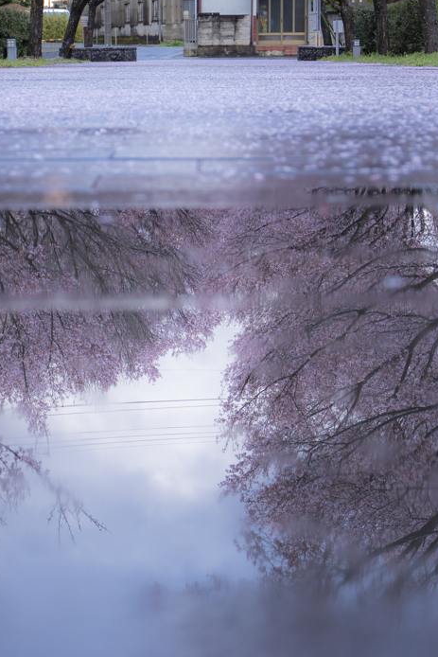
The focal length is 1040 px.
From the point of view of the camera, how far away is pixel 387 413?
195cm

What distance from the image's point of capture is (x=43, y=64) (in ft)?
95.3

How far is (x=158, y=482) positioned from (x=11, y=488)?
9.1 inches

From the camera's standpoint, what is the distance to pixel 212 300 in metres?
2.86

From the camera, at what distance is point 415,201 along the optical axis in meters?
4.53

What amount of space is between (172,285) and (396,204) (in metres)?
1.70

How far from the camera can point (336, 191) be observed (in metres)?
4.83

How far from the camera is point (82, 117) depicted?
9.01 metres

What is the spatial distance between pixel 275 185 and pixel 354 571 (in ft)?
12.4

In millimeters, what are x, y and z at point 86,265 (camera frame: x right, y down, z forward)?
(-423, -201, 3334)

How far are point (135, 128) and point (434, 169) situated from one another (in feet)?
10.2

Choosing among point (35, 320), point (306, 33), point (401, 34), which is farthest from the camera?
point (306, 33)

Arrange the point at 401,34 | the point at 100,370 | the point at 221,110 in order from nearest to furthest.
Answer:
the point at 100,370, the point at 221,110, the point at 401,34

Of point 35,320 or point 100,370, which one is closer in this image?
point 100,370

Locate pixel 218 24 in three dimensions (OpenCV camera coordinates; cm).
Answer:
(-4, -1431, 4889)

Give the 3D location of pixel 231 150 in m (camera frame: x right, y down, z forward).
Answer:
(0.08, -1.10, 6.41)

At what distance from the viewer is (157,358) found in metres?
2.36

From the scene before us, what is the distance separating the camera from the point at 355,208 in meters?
4.36

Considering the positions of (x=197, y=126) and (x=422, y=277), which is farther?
(x=197, y=126)

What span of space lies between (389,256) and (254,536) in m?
2.05

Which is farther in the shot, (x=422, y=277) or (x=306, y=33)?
(x=306, y=33)

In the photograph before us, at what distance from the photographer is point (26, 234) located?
152 inches

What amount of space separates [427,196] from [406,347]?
8.05ft
